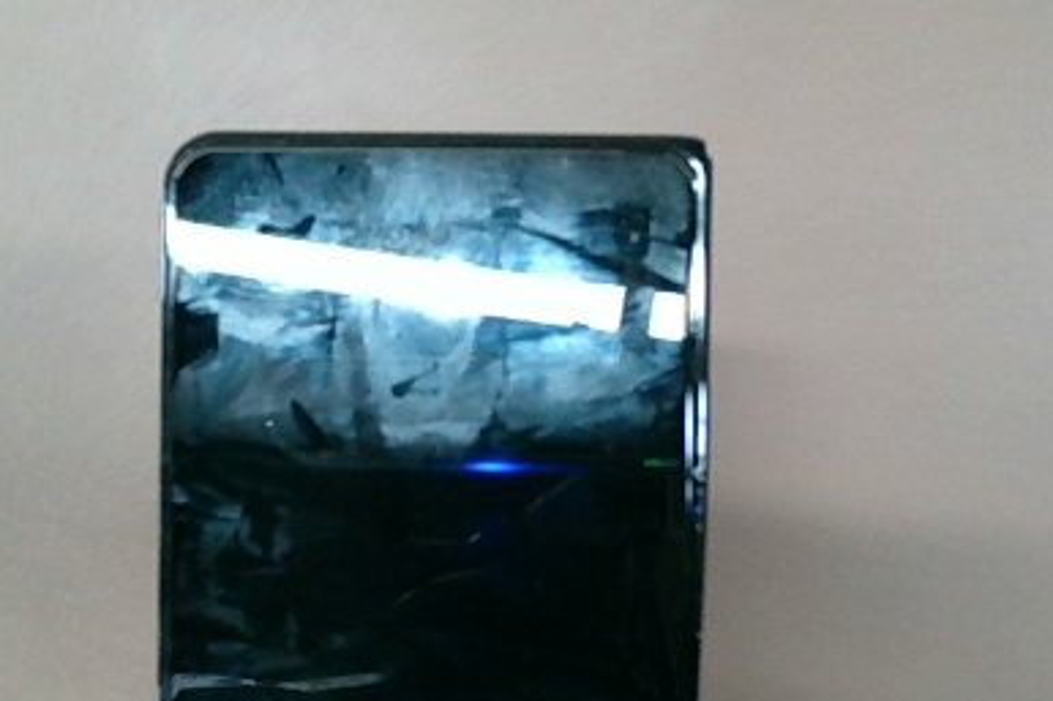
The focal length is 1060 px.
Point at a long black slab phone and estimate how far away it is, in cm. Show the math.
Location: (432, 552)
Opposite edges: (158, 601), (701, 603)
Size in the image = √((701 − 158)² + (603 − 601)²) = 543 px
Real size ≈ 7.2 cm
Depth = focal length × real size ÷ size in the image = 1060 × 7.2 ÷ 543 = 14.1 cm
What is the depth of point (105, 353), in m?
0.267
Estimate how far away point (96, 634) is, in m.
0.273
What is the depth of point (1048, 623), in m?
0.287
